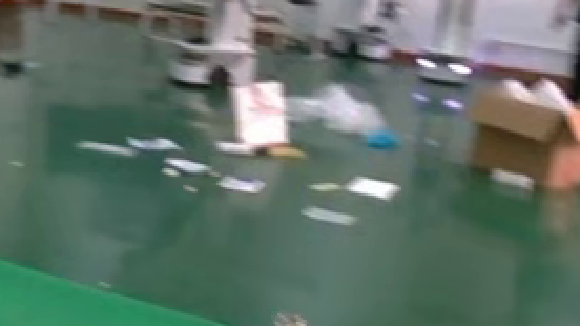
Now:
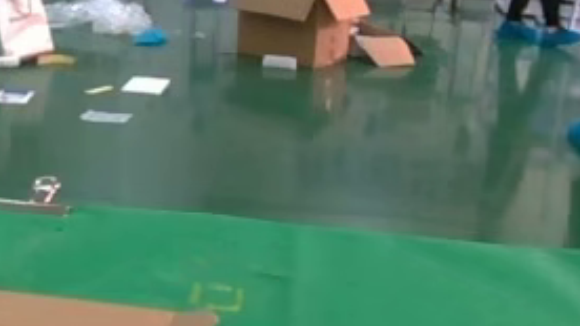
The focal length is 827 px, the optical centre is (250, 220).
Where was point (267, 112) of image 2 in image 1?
[493, 230]
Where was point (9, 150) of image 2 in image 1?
[229, 234]
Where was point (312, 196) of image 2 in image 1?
out of view
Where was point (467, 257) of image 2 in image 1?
out of view
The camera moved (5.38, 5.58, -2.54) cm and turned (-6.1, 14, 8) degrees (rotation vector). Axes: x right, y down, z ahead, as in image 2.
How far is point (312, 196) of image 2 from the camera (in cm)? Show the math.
In image 1: out of view, so can't triangulate
Depth ≈ 281.4 cm
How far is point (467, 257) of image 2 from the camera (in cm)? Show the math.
In image 1: out of view, so can't triangulate
Depth ≈ 71.2 cm
